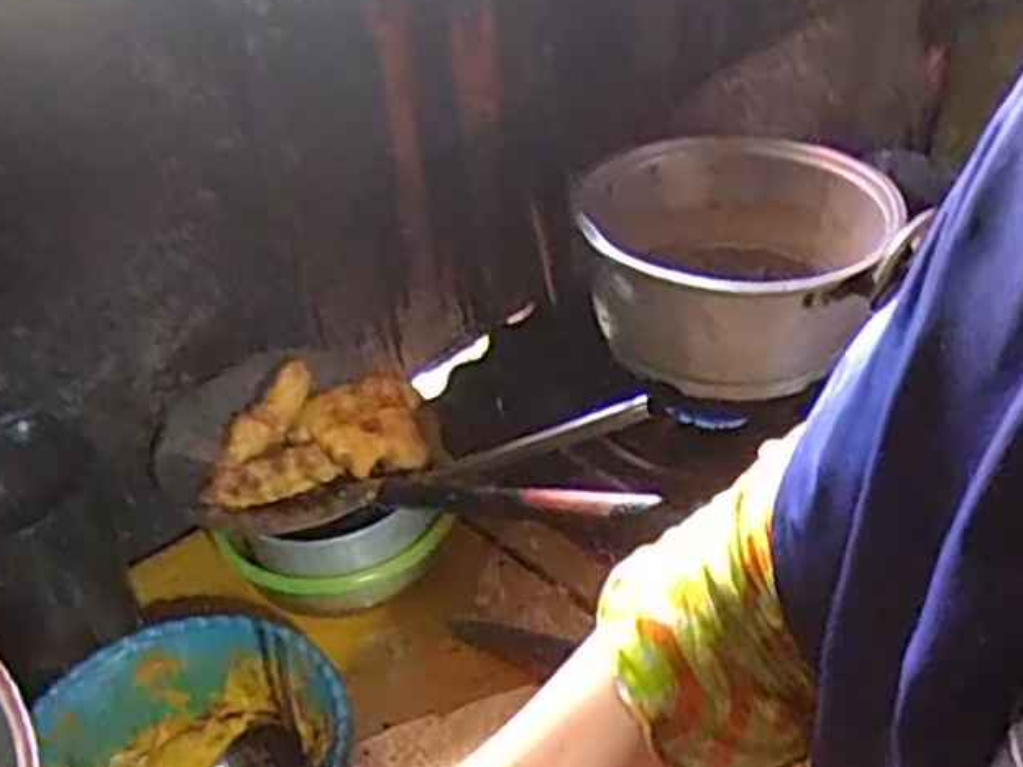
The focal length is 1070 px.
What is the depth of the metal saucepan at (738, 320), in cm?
81.3
